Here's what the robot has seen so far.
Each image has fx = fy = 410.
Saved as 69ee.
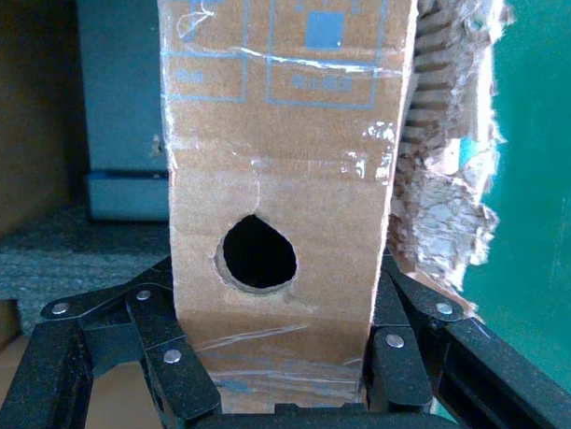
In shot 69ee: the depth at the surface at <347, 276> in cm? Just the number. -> 9
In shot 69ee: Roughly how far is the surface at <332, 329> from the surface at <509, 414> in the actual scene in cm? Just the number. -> 4
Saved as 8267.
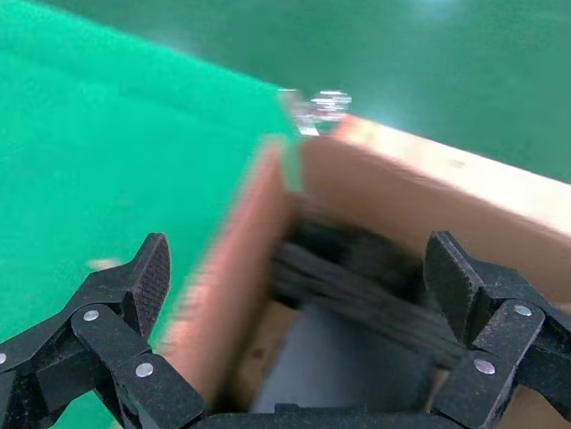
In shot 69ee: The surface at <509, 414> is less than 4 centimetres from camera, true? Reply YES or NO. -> NO
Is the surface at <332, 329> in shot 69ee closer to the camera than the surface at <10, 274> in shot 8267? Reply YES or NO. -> YES
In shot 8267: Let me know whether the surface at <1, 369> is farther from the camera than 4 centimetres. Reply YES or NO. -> YES
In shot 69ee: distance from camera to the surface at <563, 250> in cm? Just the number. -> 39
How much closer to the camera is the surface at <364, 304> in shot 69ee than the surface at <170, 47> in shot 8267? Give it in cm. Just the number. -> 42
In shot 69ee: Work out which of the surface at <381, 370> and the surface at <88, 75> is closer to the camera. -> surface at <381, 370>
